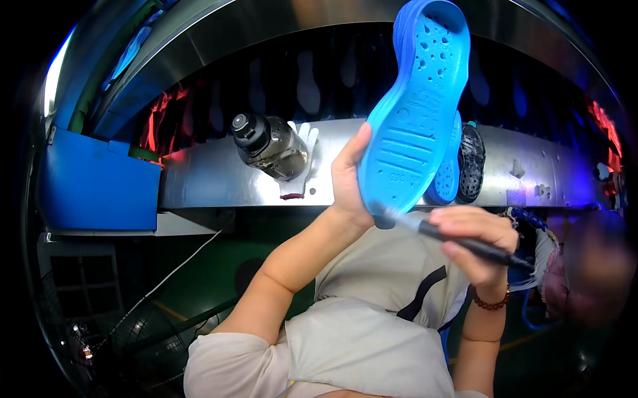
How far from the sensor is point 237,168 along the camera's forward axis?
582 mm

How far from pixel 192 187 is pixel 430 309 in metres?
0.802

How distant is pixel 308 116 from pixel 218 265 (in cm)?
125.3

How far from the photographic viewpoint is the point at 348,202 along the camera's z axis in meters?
0.210

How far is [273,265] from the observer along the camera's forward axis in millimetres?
295

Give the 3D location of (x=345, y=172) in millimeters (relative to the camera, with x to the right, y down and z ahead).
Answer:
(16, -37, 199)

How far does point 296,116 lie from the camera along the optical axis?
1.944 feet

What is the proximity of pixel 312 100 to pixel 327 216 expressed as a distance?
0.481m

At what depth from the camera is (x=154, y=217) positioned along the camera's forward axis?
611 millimetres

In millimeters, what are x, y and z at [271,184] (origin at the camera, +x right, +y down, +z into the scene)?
(-160, -71, 554)

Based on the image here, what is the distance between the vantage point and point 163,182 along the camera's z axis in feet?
2.168

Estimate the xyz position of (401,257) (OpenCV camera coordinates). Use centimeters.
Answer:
(14.1, 9.1, 37.4)

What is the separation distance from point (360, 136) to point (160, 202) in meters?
0.901

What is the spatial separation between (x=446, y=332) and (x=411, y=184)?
60.1 cm

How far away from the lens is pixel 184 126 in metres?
0.697

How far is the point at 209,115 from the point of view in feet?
2.159

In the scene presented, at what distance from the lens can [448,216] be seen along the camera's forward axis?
0.533 feet

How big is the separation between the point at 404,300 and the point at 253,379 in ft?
0.963
